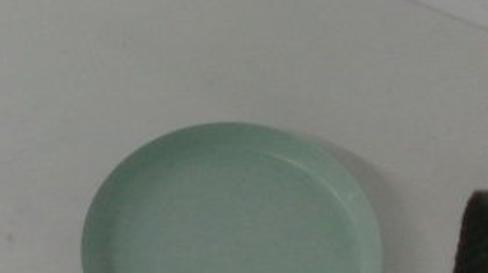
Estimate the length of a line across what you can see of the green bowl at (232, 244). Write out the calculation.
Actual span ≈ 18.9 cm
Edges: (82, 239), (380, 239)
Span in the image = 380 − 82 = 298 px
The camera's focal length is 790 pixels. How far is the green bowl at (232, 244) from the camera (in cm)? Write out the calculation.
Depth = focal length × actual span ÷ span in the image = 790 × 18.9 ÷ 298 = 50.1 cm
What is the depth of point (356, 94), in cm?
60.2
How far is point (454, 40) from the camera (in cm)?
63.5
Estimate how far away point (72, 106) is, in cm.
60.4
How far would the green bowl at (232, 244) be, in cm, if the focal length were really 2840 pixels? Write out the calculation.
Depth = focal length × actual span ÷ span in the image = 2840 × 18.9 ÷ 298 = 180.1 cm
